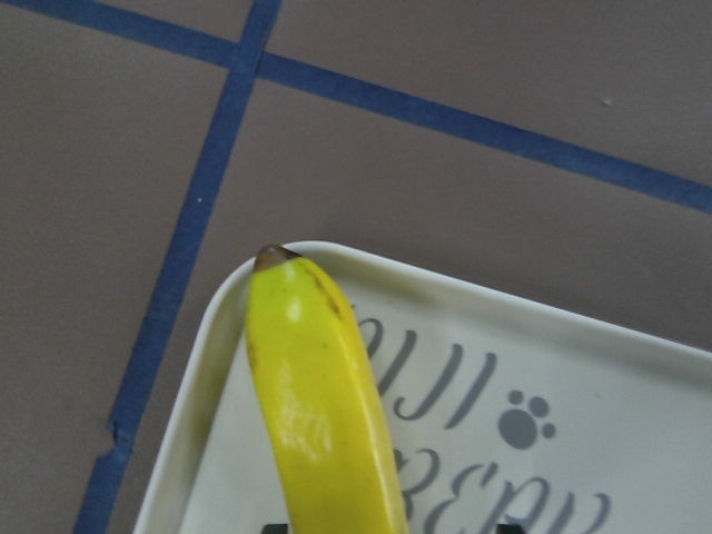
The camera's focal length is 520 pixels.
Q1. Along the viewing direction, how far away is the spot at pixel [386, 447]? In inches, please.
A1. Roughly 5.5in

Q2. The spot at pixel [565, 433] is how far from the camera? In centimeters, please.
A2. Roughly 17.2cm

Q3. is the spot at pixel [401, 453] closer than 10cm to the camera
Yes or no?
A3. No

